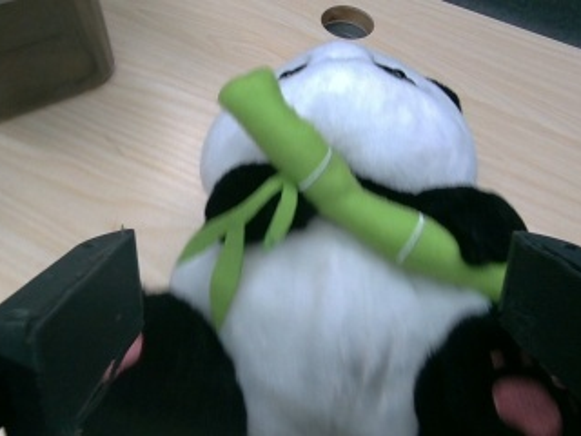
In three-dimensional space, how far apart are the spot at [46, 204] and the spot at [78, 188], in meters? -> 0.022 meters.
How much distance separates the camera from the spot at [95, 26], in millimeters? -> 263 millimeters.
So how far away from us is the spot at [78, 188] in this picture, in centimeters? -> 25.8 centimeters.
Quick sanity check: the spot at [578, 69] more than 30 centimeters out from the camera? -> Yes.
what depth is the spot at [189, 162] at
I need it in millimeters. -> 275 millimeters.
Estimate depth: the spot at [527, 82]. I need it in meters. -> 0.347 meters.
